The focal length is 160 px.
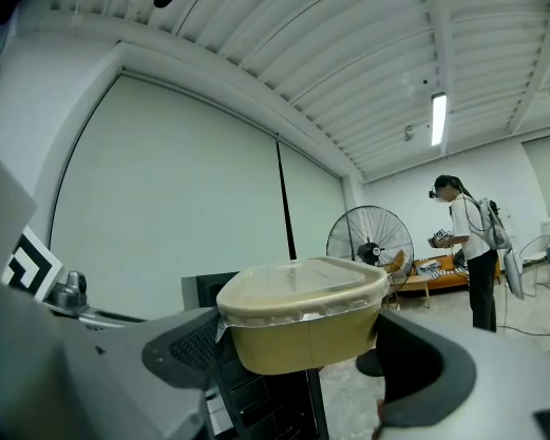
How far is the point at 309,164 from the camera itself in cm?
240.2

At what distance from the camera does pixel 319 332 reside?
6.4cm

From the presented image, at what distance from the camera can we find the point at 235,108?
1.579 meters

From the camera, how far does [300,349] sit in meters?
0.063

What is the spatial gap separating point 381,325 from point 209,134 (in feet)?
5.353

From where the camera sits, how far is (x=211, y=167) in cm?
124.7

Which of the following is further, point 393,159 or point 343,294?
point 393,159

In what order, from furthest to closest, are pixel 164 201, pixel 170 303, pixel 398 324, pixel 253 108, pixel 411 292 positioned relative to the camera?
pixel 411 292, pixel 253 108, pixel 164 201, pixel 170 303, pixel 398 324

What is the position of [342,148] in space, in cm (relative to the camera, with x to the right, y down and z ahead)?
(123.1, -137.7, 272.6)

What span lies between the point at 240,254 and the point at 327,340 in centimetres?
116.8

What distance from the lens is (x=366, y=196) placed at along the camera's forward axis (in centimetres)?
348.2

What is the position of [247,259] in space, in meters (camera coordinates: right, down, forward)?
(-0.215, 0.297, 1.205)

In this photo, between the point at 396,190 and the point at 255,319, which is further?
the point at 396,190

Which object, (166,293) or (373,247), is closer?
(166,293)

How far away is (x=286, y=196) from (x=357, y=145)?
198.3 cm

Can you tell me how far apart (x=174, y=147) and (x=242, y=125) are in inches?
33.34

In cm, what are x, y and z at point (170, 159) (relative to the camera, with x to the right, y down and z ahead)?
(-74.4, -43.2, 103.1)

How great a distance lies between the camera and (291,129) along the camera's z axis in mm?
1942

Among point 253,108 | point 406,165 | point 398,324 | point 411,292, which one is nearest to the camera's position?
point 398,324

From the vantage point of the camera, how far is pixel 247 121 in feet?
5.565

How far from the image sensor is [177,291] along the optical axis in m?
0.817

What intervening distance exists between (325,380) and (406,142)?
152.15 inches

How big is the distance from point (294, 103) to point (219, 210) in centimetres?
174.4
